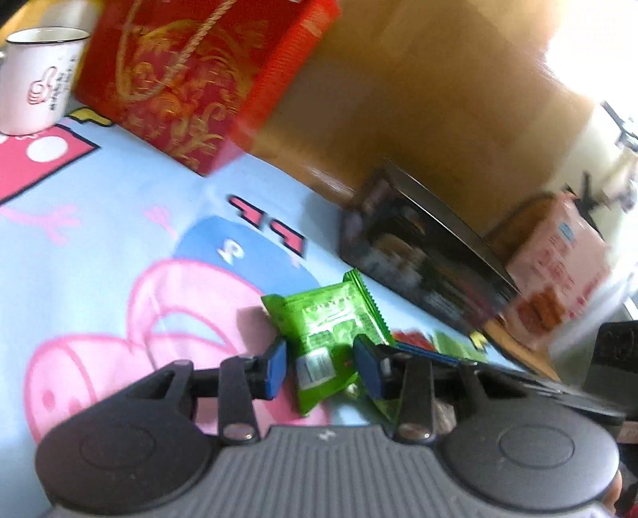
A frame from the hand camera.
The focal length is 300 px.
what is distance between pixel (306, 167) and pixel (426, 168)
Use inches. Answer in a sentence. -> Measured in 3D, the distance from pixel (306, 167) to pixel (426, 168) is 6.1 inches.
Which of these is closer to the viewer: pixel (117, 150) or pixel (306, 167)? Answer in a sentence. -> Between pixel (117, 150) and pixel (306, 167), the one closer to the camera is pixel (117, 150).
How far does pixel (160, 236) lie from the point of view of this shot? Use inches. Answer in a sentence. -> Pixel (160, 236) is at a depth of 6.5 inches.
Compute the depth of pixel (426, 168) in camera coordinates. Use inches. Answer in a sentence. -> Pixel (426, 168) lies at roughly 13.9 inches from the camera.
